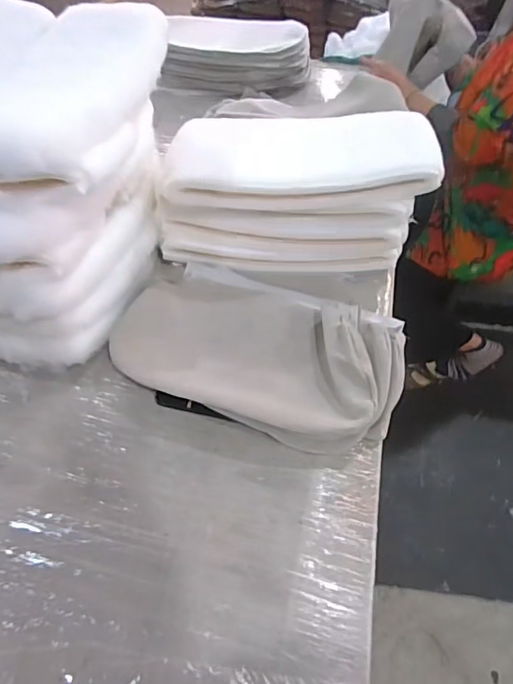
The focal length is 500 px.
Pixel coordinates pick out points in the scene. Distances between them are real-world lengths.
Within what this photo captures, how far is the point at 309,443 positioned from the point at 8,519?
1.448ft

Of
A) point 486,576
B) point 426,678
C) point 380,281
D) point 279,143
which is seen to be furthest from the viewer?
point 486,576

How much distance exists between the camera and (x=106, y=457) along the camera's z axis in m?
0.783

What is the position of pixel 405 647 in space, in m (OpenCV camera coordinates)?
(0.369, 0.758, 1.217)

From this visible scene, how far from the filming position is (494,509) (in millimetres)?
1435

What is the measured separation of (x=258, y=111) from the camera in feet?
3.978

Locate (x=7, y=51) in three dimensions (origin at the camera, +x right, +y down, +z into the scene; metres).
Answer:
(-0.416, -0.484, 0.871)

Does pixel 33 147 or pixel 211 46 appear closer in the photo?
pixel 33 147

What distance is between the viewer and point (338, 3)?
7.380 feet

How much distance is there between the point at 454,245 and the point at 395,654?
105.8cm

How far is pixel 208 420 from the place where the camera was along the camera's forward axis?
798 mm

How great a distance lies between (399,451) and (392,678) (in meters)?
0.598

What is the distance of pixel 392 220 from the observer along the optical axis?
2.953ft

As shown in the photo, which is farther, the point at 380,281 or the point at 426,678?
the point at 426,678

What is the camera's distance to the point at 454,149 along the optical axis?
1212 millimetres

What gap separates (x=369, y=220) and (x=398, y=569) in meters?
0.949

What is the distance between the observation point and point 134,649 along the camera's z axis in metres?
0.598

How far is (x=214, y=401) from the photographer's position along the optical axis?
0.773 meters

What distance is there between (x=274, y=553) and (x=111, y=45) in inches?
33.01

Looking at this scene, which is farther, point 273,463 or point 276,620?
point 273,463

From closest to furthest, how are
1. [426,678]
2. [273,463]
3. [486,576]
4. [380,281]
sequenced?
[273,463]
[380,281]
[426,678]
[486,576]

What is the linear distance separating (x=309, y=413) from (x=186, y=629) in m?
0.327

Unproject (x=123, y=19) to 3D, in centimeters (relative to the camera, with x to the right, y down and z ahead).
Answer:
(-22.2, -53.8, 87.0)
